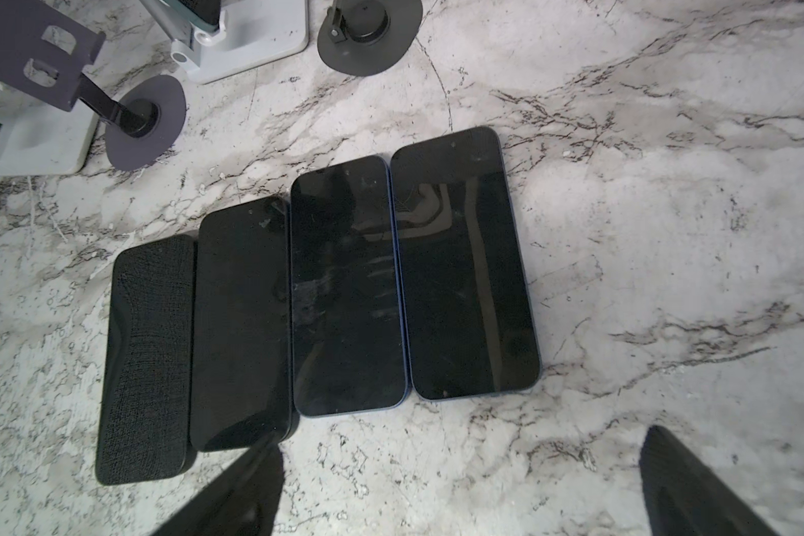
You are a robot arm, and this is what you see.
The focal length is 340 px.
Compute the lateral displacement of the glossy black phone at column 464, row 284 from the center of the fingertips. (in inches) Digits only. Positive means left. -0.6
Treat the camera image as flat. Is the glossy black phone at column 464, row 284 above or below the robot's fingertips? above
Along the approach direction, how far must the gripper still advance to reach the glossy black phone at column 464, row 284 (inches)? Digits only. 4.2
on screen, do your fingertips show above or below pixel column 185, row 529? above
